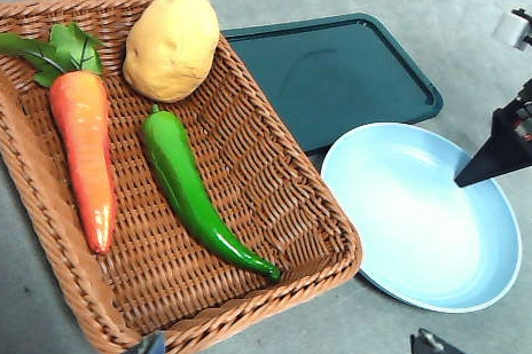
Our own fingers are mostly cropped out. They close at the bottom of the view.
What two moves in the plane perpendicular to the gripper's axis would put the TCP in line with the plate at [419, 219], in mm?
Move 121 mm right and 78 mm down.
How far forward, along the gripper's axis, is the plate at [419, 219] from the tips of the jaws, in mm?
The plate at [419, 219]: 352 mm.
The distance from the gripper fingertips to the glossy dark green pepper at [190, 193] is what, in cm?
25.9 cm in a straight line.
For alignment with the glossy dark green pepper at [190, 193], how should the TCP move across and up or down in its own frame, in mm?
It's 72 mm left and 25 mm down.
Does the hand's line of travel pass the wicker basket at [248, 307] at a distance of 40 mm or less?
no
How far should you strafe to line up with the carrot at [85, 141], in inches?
Something like 5.6 in left.
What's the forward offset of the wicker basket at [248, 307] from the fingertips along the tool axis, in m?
That'd be 0.168 m.
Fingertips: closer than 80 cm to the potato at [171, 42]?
yes
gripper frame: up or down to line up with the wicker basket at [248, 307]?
You'd move down.
